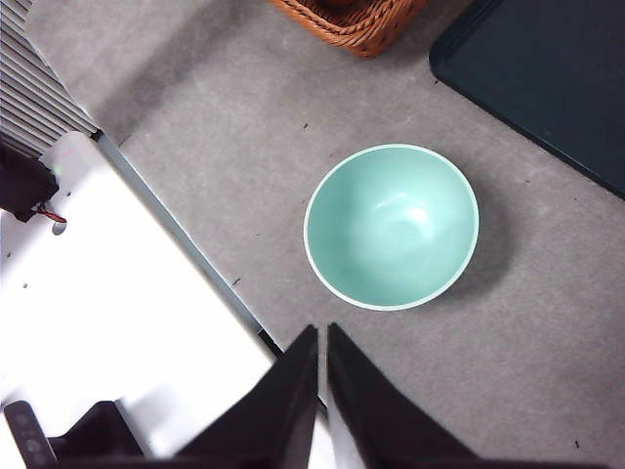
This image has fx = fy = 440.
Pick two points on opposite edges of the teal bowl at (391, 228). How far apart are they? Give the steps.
True size ≈ 12.6 cm
Opposite edges: (303, 227), (479, 227)
Size in pixels = 479 − 303 = 176 px
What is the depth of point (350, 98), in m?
0.408
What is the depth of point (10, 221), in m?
0.500
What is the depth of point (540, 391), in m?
0.289
